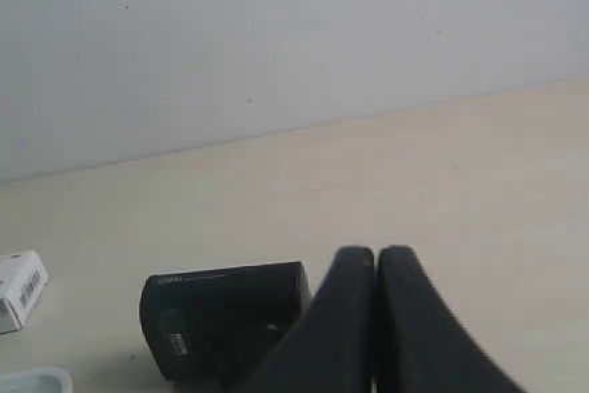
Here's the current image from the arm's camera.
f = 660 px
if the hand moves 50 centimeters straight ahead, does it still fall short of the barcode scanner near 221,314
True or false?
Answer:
false
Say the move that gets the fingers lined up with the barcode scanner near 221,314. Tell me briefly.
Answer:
8.5 centimeters left and 16.5 centimeters down in the tool frame.
